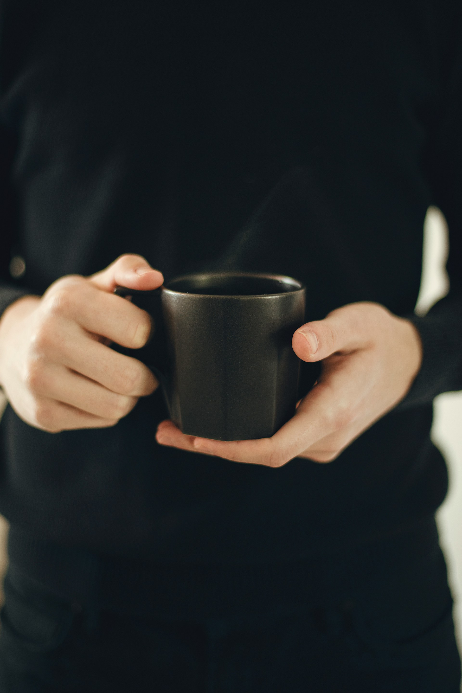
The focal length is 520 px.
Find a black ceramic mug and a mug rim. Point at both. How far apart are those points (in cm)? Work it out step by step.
Black ceramic mug: pixel (228, 351), depth ≈ 28.2 cm
Mug rim: pixel (239, 274), depth ≈ 33.2 cm
Offset in the image plane ≈ 4.9 cm
Depth offset = 33.2 − 28.2 = 5.0 cm
Straight-line distance = √(offset in the image plane² + depth offset²) = √(4.9² + 5.0²) = 7.0 cm
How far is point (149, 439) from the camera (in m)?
0.401
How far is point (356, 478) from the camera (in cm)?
41.8
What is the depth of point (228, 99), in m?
0.376
